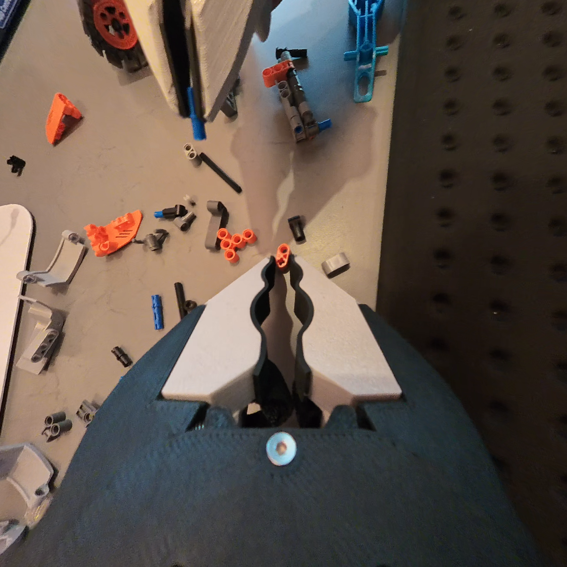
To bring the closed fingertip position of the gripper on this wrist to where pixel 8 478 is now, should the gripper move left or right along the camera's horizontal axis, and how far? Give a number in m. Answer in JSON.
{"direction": "left", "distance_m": 0.185}

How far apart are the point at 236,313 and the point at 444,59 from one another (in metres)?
0.19

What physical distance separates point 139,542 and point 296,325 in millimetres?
113

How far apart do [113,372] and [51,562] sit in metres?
0.15

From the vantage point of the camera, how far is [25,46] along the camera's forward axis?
26.0 centimetres

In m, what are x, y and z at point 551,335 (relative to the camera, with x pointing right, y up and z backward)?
(0.116, -0.022, -0.103)

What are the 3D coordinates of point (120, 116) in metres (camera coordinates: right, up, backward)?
(-0.144, 0.148, -0.211)

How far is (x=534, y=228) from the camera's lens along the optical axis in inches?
4.42

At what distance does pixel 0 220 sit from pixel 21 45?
217 millimetres

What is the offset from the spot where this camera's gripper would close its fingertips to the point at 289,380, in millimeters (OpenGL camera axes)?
(4, -73, 11)

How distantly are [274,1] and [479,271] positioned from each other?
0.18 metres

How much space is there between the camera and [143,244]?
0.591ft

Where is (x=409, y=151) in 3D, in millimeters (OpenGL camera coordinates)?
(72, 75, -135)

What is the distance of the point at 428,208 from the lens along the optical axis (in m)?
0.12

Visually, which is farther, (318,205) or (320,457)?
(318,205)

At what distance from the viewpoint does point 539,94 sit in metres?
0.12

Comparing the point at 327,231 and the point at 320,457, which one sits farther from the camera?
the point at 327,231

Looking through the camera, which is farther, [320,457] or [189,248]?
[189,248]

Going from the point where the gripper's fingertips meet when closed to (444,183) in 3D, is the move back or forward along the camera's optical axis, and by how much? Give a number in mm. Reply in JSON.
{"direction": "back", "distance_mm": 27}

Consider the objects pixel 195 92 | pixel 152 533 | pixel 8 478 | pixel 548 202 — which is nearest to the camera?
pixel 152 533

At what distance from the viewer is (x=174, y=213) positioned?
172 millimetres

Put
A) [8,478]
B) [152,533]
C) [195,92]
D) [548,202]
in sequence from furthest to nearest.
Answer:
[8,478] > [548,202] > [195,92] > [152,533]

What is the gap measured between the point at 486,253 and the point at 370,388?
0.324 feet

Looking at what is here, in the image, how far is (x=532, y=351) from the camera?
0.10 meters

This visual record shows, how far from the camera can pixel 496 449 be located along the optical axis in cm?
9.9

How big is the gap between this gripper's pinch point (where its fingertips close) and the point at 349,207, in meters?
0.05

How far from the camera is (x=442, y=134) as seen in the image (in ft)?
0.43
